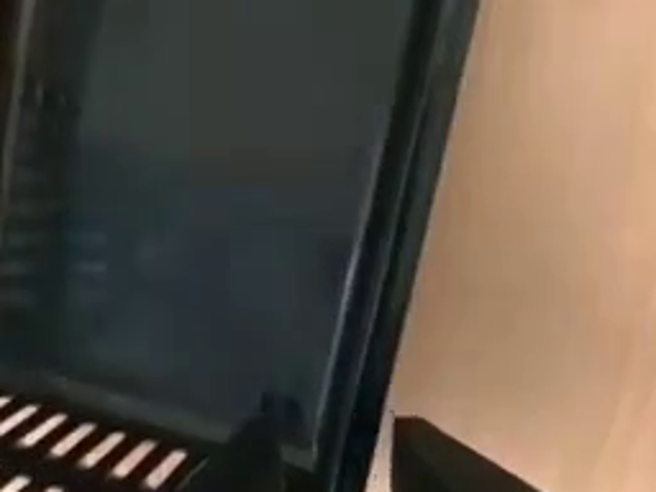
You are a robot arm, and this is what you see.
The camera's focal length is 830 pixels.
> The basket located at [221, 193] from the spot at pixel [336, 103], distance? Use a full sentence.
The vector from the basket located at [221, 193] to the spot at pixel [336, 103] has a length of 28 millimeters.
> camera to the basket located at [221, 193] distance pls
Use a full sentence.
Along the camera's viewing axis, the basket located at [221, 193] is 160 millimeters out.
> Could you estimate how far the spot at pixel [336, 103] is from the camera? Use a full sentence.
In camera coordinates, the spot at pixel [336, 103] has a depth of 154 millimeters.
